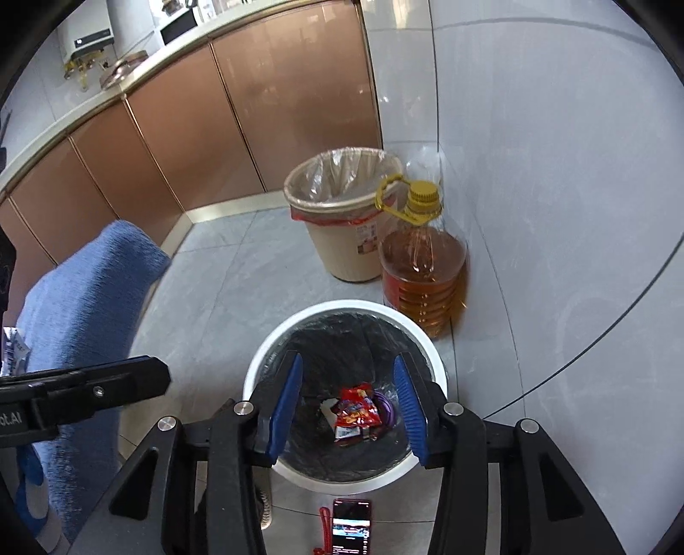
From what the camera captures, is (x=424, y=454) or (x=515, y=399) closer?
(x=424, y=454)

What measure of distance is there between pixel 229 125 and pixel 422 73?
2.077 ft

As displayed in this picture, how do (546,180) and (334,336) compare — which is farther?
(334,336)

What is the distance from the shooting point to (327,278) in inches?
28.95

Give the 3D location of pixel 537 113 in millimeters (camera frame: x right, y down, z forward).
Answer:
(157, -147, 138)

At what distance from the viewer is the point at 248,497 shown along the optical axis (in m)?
0.04

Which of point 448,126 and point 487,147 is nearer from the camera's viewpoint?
point 487,147

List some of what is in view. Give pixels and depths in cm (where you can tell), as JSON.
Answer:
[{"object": "oil bottle", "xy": [423, 265], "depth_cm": 41.8}, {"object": "phone", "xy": [351, 530]}]

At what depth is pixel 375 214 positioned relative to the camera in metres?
0.50

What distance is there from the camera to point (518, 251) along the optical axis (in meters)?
0.23

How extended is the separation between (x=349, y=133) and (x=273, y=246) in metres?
0.45

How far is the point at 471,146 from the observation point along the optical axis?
12.99 inches

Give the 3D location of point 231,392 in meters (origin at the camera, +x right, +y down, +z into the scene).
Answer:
(-0.288, 0.253, 0.575)

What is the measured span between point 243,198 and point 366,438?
95.3cm

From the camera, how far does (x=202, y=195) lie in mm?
942

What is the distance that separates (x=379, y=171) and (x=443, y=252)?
0.29 meters

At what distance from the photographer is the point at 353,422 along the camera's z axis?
1.317 ft

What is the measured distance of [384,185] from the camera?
0.38m
